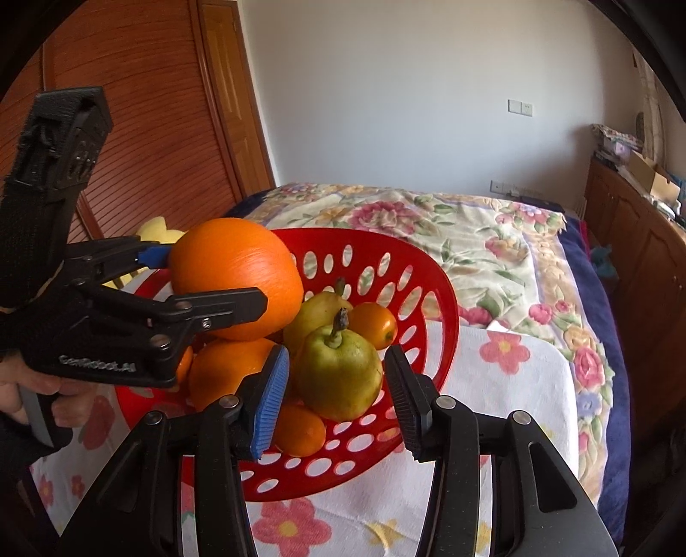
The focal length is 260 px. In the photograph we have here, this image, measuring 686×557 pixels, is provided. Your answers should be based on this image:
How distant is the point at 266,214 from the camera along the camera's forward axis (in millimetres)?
1065

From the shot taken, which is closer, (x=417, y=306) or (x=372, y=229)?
(x=417, y=306)

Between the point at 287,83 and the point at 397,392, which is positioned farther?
the point at 287,83

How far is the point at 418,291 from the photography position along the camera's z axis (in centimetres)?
18.5

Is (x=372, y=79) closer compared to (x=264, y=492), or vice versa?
(x=264, y=492)

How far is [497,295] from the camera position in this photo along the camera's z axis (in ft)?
1.986

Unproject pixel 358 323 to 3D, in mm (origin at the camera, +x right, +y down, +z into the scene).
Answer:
(15, 28, 182)

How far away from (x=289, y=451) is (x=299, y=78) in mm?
2145

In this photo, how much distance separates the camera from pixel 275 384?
9.3cm

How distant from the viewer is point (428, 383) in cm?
9.5

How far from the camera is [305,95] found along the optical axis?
1603 millimetres

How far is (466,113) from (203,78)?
1.532 metres

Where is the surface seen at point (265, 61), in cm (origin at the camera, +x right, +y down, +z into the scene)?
(-55.3, -173.6, 145.9)

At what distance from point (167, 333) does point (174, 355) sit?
0.011 m

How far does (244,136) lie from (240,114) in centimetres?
19.1

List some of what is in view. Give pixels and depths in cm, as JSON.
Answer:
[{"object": "green pear", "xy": [338, 372], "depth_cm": 13.4}, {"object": "small orange", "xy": [377, 323], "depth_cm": 17.8}, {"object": "bed", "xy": [471, 231], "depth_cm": 84.4}, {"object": "flowery cloth", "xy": [514, 385], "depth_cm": 18.3}]

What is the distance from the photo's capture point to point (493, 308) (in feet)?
1.891

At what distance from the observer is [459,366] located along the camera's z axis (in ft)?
0.690
